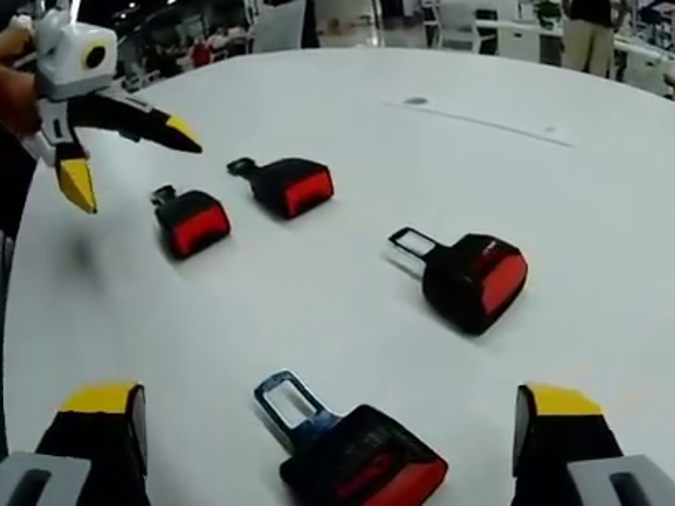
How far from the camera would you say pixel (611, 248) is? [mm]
approx. 204 millimetres
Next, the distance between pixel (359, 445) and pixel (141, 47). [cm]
approx. 681.4 centimetres
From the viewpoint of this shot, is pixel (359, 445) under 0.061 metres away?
no
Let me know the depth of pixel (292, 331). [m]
approx. 0.192 metres
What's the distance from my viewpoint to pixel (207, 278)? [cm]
approx. 23.7 centimetres
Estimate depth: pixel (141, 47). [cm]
approx. 469.7 centimetres
